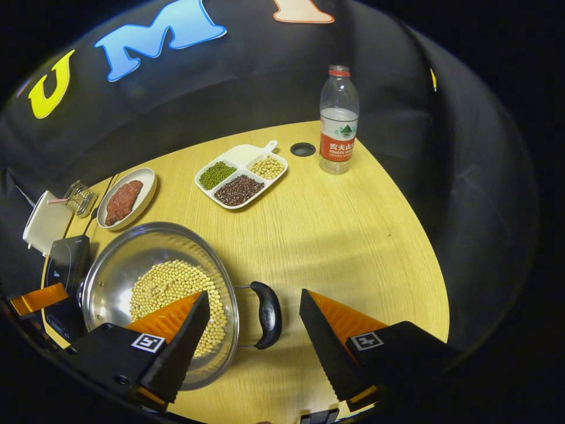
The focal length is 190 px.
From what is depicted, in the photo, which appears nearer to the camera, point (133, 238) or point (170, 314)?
point (170, 314)

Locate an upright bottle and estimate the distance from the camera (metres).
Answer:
(338, 121), 0.251 metres

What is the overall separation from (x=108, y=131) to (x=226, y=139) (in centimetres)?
40.2

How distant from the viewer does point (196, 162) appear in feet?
1.382

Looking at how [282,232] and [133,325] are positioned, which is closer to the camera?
[133,325]

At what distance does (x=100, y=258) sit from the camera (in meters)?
0.185

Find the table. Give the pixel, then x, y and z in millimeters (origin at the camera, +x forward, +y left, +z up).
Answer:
(347,235), at (260, -94, -38)

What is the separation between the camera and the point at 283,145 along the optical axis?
41.7 cm

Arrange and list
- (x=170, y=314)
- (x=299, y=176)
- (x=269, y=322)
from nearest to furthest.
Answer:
1. (x=170, y=314)
2. (x=269, y=322)
3. (x=299, y=176)

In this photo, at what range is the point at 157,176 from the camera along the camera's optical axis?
16.22 inches

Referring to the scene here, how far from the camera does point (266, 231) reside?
27.7cm

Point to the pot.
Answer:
(159, 294)

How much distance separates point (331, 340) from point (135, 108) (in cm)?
64.9

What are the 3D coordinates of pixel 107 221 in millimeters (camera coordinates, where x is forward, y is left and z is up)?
(309, 417, -23)

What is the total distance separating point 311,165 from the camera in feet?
1.181

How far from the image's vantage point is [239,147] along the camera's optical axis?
1.323 ft

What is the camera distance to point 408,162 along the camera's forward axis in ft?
1.964

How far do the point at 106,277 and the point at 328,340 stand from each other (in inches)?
13.20

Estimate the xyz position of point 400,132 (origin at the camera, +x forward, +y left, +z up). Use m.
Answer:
(0.505, -0.419, 0.305)

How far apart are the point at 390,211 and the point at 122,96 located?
2.333ft
